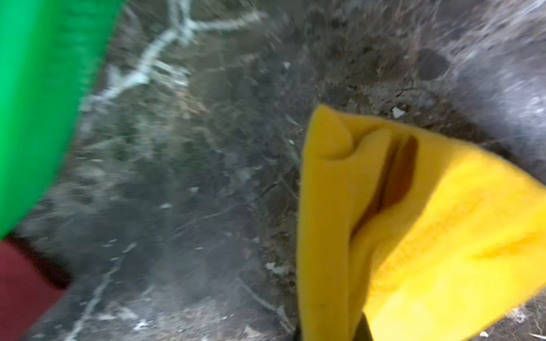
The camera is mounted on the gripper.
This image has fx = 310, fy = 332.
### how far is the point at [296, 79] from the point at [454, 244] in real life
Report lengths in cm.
13.0cm

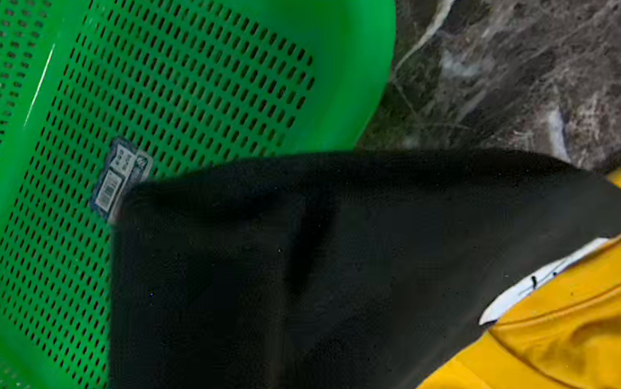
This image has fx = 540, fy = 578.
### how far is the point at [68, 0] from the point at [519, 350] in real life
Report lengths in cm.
34.3cm

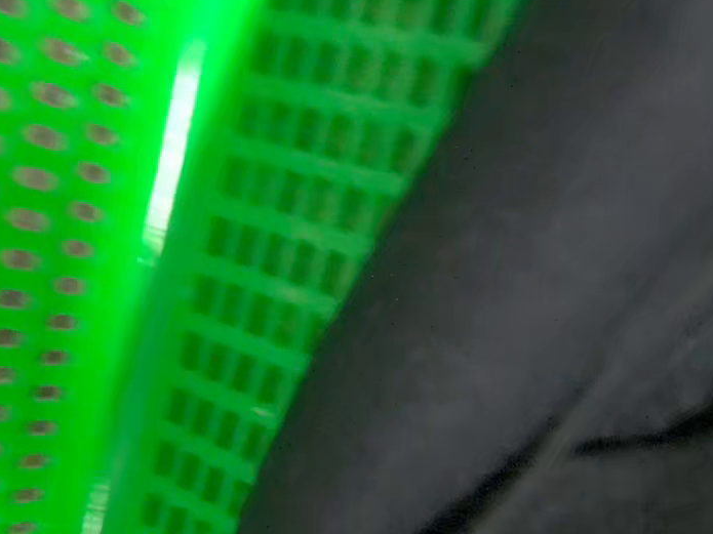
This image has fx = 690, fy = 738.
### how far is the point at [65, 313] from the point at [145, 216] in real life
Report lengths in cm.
2.7cm

